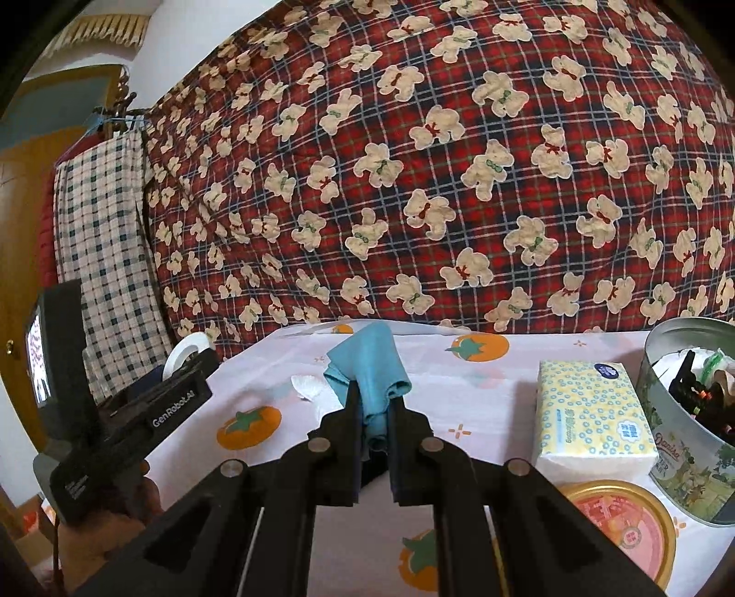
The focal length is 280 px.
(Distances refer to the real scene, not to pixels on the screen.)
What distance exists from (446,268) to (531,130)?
23.8cm

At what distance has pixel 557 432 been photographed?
140mm

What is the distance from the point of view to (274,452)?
0.249m

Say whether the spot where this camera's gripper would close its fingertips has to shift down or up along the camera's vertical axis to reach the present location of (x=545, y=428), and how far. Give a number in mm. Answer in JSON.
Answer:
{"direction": "down", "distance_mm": 37}

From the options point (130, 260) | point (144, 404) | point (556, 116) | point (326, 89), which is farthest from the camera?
point (130, 260)

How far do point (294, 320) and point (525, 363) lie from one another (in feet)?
1.554

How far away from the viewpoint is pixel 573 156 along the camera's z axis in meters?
0.251

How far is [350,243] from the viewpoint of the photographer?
435 mm

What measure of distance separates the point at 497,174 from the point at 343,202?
0.759 ft

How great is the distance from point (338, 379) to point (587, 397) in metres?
0.181

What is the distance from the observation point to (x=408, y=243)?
0.395 m

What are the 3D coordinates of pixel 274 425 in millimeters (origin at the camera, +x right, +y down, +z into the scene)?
(-110, 124, 294)

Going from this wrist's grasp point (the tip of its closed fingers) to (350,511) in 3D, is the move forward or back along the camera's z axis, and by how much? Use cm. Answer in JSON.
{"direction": "forward", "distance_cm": 4.7}

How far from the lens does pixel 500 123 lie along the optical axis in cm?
27.4

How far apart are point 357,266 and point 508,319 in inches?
9.95

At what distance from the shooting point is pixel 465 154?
0.313 m

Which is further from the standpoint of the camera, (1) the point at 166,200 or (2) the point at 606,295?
(1) the point at 166,200

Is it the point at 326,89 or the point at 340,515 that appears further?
the point at 326,89

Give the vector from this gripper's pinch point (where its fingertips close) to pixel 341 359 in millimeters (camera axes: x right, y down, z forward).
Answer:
(-15, -16, 3)

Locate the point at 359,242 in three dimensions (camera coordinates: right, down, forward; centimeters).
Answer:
(-1.7, -11.5, 42.8)

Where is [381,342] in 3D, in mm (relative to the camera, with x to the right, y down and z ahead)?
(5, 12, 129)

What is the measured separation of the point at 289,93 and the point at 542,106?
0.419 m

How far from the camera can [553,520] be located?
4.2 centimetres

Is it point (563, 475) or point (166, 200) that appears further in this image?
point (166, 200)

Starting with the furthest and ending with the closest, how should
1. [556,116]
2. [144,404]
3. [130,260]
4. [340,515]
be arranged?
[130,260] → [556,116] → [340,515] → [144,404]

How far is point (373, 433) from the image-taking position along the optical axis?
0.096 meters

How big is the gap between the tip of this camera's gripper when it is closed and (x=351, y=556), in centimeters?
12.4
